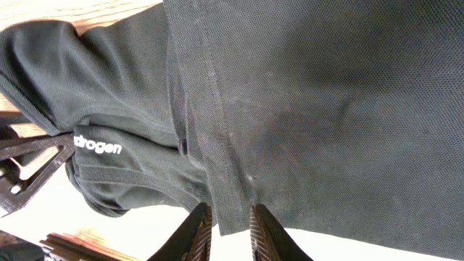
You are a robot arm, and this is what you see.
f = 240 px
the shirt near x=304, y=109 distance from fingertips: 8.3 cm
